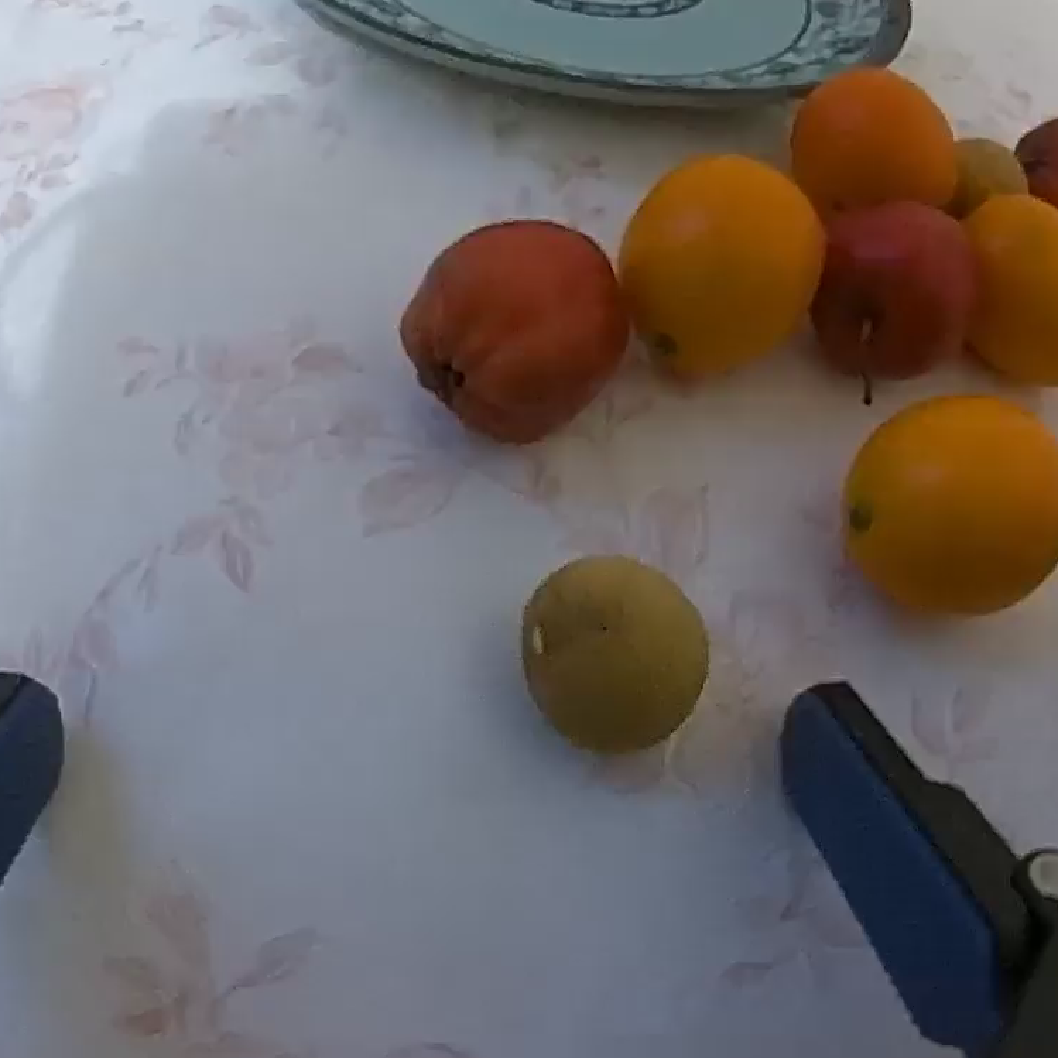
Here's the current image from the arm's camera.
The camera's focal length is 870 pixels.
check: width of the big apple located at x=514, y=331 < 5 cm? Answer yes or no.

yes

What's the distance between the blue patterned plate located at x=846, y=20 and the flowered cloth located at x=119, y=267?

approximately 18.9 cm

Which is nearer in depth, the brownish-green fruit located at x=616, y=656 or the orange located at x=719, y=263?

the brownish-green fruit

